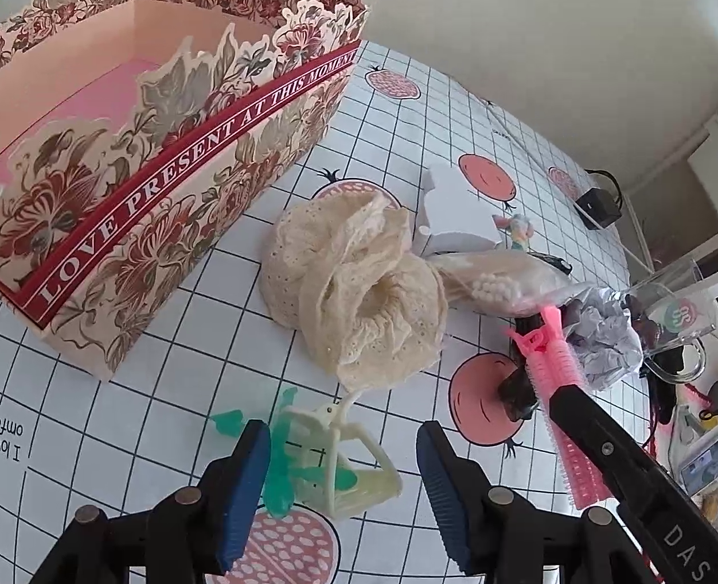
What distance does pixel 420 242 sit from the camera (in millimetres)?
216

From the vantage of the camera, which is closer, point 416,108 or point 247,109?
point 247,109

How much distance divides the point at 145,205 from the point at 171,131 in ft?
0.086

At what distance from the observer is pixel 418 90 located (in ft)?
1.149

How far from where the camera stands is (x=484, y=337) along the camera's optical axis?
0.727ft

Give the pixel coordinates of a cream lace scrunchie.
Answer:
[361, 289]

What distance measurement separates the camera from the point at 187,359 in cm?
15.1

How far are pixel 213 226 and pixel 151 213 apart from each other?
59 millimetres

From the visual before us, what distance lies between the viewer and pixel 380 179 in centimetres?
25.2

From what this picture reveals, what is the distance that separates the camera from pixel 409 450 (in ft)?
0.559

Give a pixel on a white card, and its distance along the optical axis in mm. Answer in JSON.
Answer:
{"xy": [452, 210], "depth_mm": 228}

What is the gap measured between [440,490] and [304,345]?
0.341ft

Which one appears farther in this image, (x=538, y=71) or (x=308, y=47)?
(x=538, y=71)

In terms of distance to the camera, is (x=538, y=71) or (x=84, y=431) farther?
(x=538, y=71)

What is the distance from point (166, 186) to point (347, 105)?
0.753 ft

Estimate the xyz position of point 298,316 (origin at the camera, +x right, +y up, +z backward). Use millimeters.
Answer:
(-29, -12, -167)

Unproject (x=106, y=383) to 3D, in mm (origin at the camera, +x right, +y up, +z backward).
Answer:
(-119, -39, -130)

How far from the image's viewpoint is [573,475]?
0.109 metres

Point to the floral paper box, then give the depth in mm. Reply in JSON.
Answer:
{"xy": [113, 184], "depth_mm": 79}

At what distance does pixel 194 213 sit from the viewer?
13.4cm
